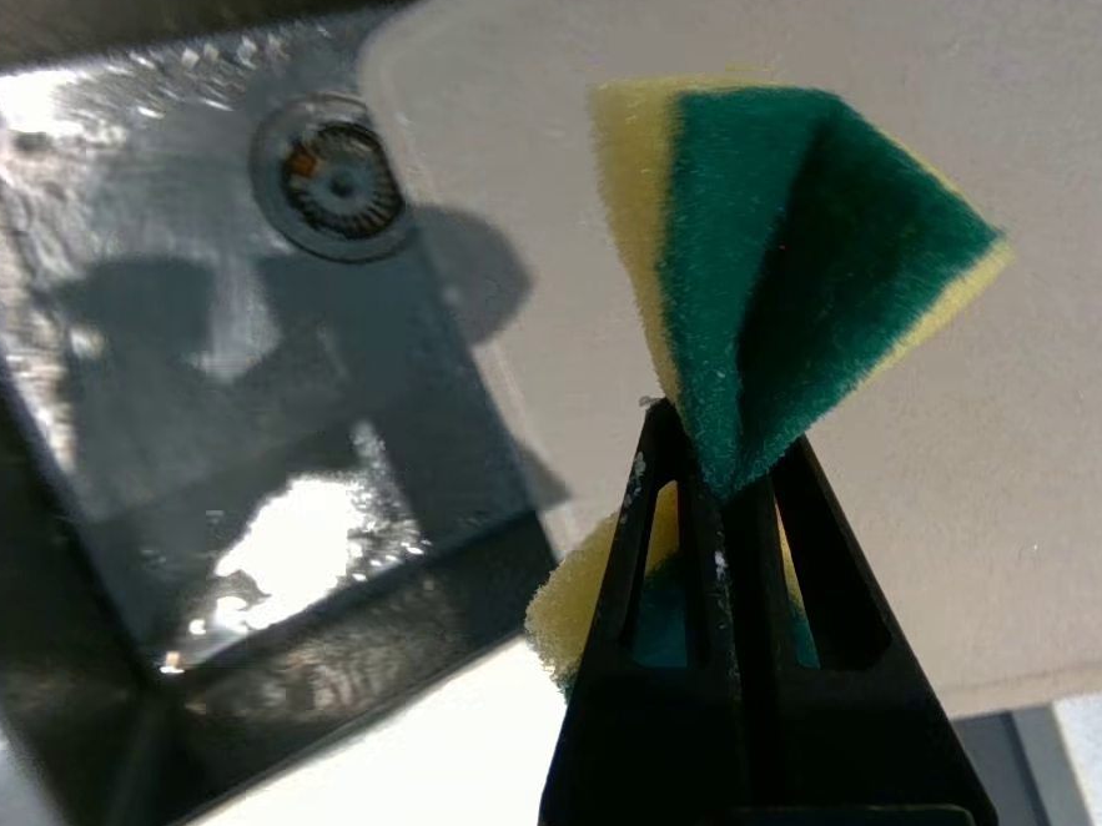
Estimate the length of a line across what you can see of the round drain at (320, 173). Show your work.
True size: about 11.7 cm
Edges: (293, 104), (354, 261)
Size in pixels = sqrt((354 - 293)^2 + (261 - 104)^2) = 168 px
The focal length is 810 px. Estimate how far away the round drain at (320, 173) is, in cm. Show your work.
Distance from the camera = focal length * true size / size in pixels = 810 * 11.7 / 168 = 56.4 cm
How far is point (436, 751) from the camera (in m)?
0.362
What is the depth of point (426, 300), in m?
0.603
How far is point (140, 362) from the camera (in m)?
0.509
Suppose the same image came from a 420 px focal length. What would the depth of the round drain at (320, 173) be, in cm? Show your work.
Distance from the camera = focal length * true size / size in pixels = 420 * 11.7 / 168 = 29.2 cm
